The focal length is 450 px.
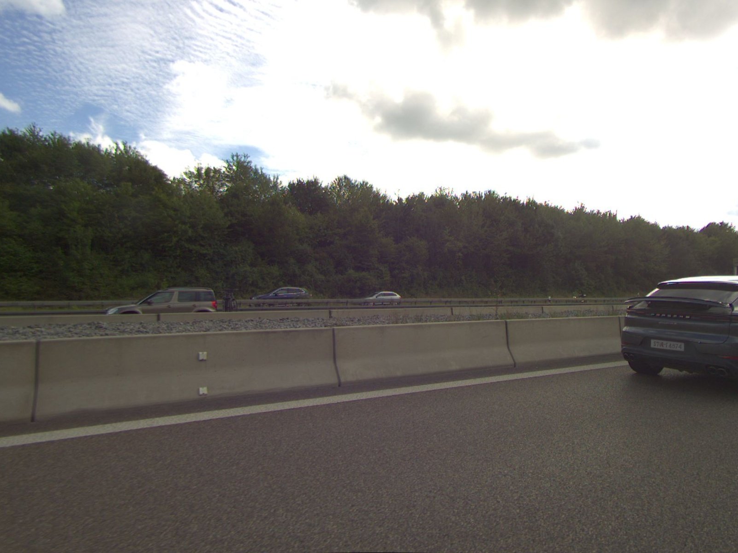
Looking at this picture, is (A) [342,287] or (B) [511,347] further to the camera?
(A) [342,287]

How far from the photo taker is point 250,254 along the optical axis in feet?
166

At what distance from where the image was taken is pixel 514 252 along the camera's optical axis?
70.9 m

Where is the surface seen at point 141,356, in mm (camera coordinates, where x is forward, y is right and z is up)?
(5477, -2708, -918)

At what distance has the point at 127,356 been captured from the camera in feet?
17.6

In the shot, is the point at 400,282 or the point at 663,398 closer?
the point at 663,398

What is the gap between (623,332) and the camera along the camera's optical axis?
535 cm

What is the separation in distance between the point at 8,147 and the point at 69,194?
12678mm

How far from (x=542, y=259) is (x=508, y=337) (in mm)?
65786

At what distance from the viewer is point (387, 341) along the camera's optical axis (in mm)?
7110

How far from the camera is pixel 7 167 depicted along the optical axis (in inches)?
1796

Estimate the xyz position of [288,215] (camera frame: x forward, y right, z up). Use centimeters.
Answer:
(5689, -993, 726)

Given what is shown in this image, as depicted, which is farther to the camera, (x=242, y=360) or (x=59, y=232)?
(x=59, y=232)

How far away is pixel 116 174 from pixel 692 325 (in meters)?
57.7

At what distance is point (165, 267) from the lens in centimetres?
4630

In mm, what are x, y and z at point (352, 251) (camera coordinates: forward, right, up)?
(56435, -2073, 3016)

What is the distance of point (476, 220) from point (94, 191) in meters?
47.8

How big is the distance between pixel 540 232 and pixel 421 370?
6814 centimetres

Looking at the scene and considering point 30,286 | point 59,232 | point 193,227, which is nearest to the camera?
point 30,286

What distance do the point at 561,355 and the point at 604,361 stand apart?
20.3 inches

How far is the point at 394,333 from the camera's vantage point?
7.19 metres

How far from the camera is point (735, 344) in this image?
18.6 feet

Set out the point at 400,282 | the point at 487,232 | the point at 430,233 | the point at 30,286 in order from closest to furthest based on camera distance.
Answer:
1. the point at 30,286
2. the point at 400,282
3. the point at 430,233
4. the point at 487,232
